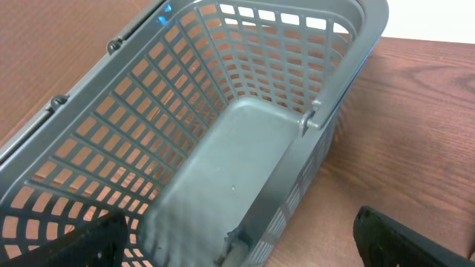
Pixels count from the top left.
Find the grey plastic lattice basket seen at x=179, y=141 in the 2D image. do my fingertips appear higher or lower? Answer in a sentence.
The fingertips are lower in the 2D image.
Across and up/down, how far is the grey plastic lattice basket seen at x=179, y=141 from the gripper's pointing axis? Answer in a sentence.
It's 11.1 centimeters left and 13.6 centimeters down.
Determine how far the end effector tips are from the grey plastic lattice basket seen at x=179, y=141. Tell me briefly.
Looks like 36.8 centimeters.
